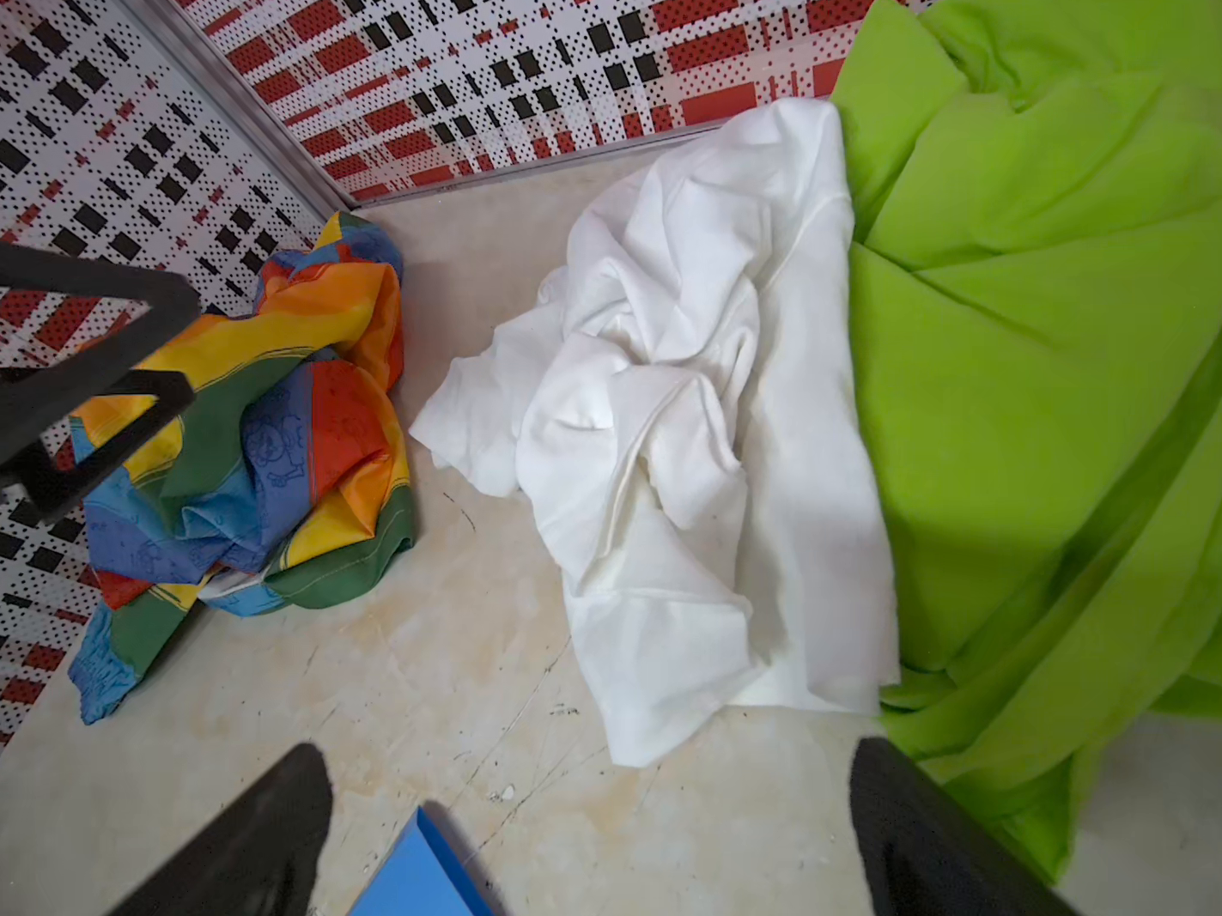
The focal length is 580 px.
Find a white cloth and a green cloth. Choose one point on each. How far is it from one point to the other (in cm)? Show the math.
White cloth: at (754, 607), depth ≈ 21.8 cm
Green cloth: at (1132, 303), depth ≈ 15.9 cm
Gap in the image plane ≈ 12.9 cm
Depth gap = 21.8 − 15.9 = 5.9 cm
Distance = √(gap in the image plane² + depth gap²) = √(12.9² + 5.9²) = 14.2 cm
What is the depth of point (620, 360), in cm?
25.1
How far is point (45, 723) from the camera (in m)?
0.494
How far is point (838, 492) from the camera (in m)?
0.192
